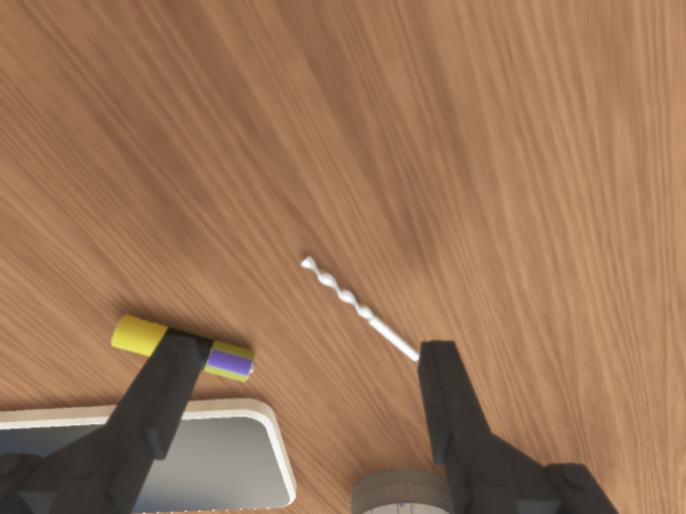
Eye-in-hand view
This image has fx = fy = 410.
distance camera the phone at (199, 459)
17.0 cm, roughly.
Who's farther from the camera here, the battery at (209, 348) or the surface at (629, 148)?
The battery at (209, 348) is further away.
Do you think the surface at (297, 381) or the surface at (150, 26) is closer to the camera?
It's the surface at (150, 26).
